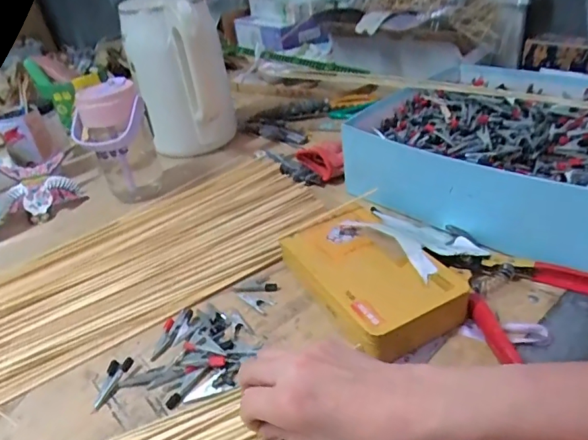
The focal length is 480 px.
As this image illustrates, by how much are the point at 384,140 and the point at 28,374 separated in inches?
16.81

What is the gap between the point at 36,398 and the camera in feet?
1.372

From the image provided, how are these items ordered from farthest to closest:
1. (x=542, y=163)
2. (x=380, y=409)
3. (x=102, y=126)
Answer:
(x=102, y=126) > (x=542, y=163) > (x=380, y=409)

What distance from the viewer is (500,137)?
60.2cm

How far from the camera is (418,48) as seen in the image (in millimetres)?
874

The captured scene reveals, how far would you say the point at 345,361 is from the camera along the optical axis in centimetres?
32.3

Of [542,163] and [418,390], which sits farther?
[542,163]

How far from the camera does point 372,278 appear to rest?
435mm

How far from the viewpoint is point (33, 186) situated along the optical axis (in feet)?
2.317

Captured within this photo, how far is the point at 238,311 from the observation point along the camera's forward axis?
18.74 inches

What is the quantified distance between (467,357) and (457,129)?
1.099ft

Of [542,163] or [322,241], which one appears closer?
[322,241]

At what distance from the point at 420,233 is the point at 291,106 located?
0.445 meters

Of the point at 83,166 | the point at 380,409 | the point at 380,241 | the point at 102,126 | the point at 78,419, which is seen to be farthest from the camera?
the point at 83,166

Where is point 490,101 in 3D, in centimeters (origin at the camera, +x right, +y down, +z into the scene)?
(25.6, -15.4, 62.8)

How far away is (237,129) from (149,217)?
31.5cm

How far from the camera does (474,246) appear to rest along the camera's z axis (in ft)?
1.620

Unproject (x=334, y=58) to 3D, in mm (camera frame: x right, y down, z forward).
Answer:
(87, -346, 1034)

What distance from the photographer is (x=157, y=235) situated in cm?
58.0

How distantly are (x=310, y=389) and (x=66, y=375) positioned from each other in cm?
25.5

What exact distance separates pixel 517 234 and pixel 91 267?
0.455 metres

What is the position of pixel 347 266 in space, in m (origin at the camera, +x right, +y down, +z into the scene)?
(0.051, 0.044, 0.456)

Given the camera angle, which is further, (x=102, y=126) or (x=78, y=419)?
(x=102, y=126)
